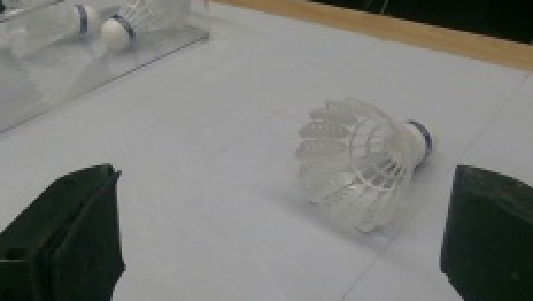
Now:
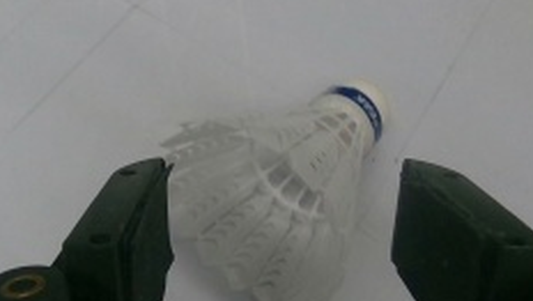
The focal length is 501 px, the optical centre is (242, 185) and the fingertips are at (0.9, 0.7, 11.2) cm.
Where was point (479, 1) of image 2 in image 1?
[497, 102]
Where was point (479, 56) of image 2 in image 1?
[500, 126]
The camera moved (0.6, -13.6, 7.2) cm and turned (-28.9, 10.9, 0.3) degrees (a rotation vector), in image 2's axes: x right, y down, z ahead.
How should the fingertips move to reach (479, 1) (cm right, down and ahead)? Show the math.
Match in image 1: (497, 102)
Lens distortion: small
With the camera's turn undone = (497, 102) rotated by (28.9, -10.9, -0.3) degrees = (429, -190)
Parallax in y = -190 - 1 = -191 px
Pixels from centre = -190 - 185 = -375 px
Depth = (focal length · move down - pixels from centre · move ahead) / parallax = (501 · (-13.6) - (-375) · 7.2) / (-191) = (-6813.6 - (-2700)) / (-191) = -4113.6 / (-191) = 21.5 cm
Right of the camera = (x - centre x) · depth / focal length = (479 - 242) · 21.5 / 501 = 10.2 cm
Down from the camera = (y - centre y) · depth / focal length = (1 - 185) · 21.5 / 501 = -7.9 cm
Offset = (right, down, depth) - fingertips = (10.2, -7.9, 21.5) - (0.9, 0.7, 11.2) = (9.3, -8.6, 10.3) cm
Between the fingers? no
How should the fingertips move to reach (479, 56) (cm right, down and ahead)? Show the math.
Match in image 1: (500, 126)
Lens distortion: small
With the camera's turn undone = (500, 126) rotated by (28.9, -10.9, -0.3) degrees = (426, -157)
Parallax in y = -157 - 56 = -213 px
Pixels from centre = -157 - 185 = -342 px
Depth = (focal length · move down - pixels from centre · move ahead) / parallax = (501 · (-13.6) - (-342) · 7.2) / (-213) = (-6813.6 - (-2462.4)) / (-213) = -4351.2 / (-213) = 20.4 cm
Right of the camera = (x - centre x) · depth / focal length = (479 - 242) · 20.4 / 501 = 9.7 cm
Down from the camera = (y - centre y) · depth / focal length = (56 - 185) · 20.4 / 501 = -5.3 cm
Offset = (right, down, depth) - fingertips = (9.7, -5.3, 20.4) - (0.9, 0.7, 11.2) = (8.8, -6.0, 9.2) cm
Between the fingers? no
